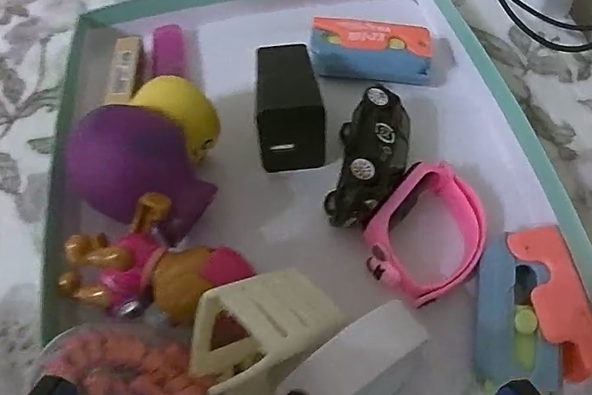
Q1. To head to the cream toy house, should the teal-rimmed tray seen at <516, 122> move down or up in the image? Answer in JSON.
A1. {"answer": "down"}

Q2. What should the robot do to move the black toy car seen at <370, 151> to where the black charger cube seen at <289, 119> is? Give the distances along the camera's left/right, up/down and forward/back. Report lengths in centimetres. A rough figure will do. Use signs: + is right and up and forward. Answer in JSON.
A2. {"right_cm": -3, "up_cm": 1, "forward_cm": 0}

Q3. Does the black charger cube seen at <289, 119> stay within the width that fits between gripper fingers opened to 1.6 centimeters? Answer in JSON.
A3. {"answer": false}

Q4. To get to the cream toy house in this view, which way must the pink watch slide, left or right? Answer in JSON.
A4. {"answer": "left"}

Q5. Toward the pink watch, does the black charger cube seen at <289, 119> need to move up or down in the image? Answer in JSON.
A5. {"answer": "down"}

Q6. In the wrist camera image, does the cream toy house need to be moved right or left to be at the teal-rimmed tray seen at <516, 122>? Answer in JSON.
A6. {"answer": "right"}

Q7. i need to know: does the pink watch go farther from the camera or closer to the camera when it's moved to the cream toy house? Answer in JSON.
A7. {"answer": "closer"}

